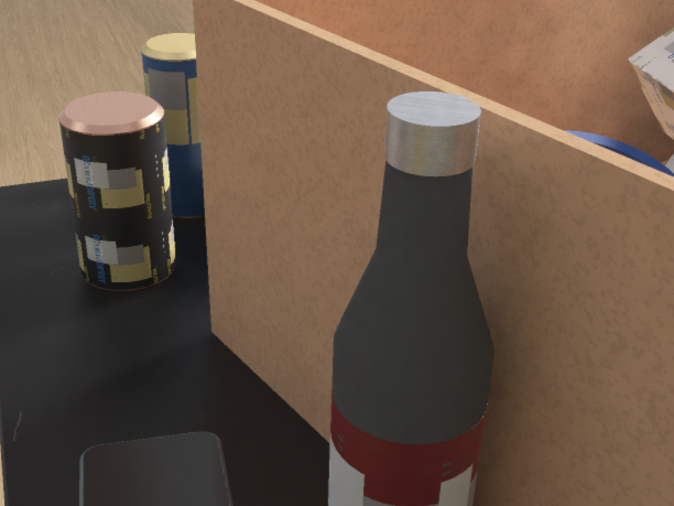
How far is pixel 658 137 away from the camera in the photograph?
0.789 metres

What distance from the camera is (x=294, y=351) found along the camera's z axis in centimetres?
49.3

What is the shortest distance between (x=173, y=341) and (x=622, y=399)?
0.326 meters

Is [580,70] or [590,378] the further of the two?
[580,70]

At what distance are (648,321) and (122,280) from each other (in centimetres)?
39.6

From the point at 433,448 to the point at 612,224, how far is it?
10.2 cm

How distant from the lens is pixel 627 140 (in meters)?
0.762

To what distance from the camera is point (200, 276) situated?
24.96 inches

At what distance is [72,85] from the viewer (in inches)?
111.46

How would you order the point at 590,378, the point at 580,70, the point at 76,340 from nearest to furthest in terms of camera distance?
the point at 590,378 < the point at 76,340 < the point at 580,70

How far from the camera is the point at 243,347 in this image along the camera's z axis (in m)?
0.544

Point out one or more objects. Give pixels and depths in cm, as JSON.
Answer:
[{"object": "bottle", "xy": [411, 372], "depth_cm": 31.2}, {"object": "can", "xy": [119, 190], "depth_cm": 57.0}]

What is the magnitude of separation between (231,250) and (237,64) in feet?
0.376

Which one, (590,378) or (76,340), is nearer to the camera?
(590,378)

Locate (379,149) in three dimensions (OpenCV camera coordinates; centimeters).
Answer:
(1.8, -4.3, 37.8)

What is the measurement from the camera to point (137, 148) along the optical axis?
0.562m

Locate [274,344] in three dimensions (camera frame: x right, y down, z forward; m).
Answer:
(-0.035, 0.052, 0.510)

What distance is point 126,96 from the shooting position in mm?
593
